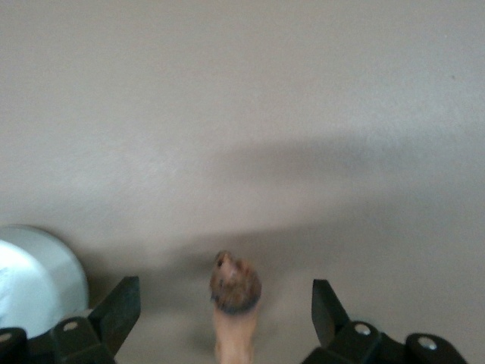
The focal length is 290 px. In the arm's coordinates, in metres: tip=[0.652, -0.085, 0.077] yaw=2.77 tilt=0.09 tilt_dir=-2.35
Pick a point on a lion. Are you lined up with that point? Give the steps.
Lion: at (236, 284)
Spot straight below the gripper: (227, 285)
Offset right in the image ≈ 0.005 m
Offset up in the image ≈ 0.000 m
Image right, in the arm's axes = (cos(yaw), sin(yaw)) = (cos(2.77), sin(2.77)) = (-0.932, 0.363)
Image up, in the arm's axes = (-sin(yaw), cos(yaw)) = (-0.363, -0.932)
Move = offset right * image right + offset up * image up = 0.005 * (-0.932, 0.363) + 0.000 * (-0.363, -0.932) = (-0.005, 0.002) m
Goal = tip + move = (0.652, -0.085) + (-0.005, 0.002) = (0.647, -0.083) m
Length of the move = sqrt((-0.005)^2 + 0.002^2) = 0.005 m
Lined up (within 0.02 m)? 0.005 < 0.02, so yes
